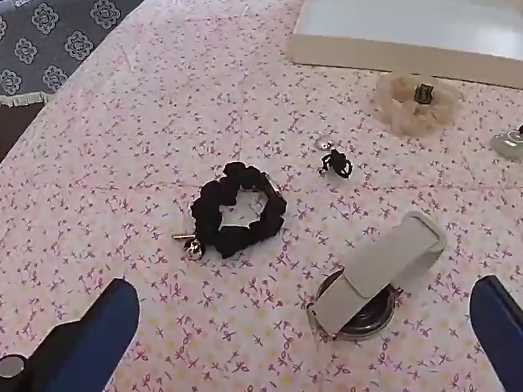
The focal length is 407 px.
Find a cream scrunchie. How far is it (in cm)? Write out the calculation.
Position in the image: (417, 102)
Endpoints: (376, 105), (457, 105)
Span in the image = 457 − 376 = 81 px
Real span ≈ 7.1 cm
Distance = focal length × real span ÷ span in the image = 407 × 7.1 ÷ 81 = 35.7 cm
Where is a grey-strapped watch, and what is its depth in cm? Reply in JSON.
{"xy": [378, 277], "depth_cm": 19.5}
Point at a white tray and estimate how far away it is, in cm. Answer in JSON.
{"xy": [440, 59], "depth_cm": 37.4}
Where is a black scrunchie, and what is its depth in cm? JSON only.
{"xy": [237, 214], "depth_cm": 26.9}
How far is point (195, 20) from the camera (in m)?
0.50
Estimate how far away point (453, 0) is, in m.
0.54
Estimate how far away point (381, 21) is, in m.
0.48
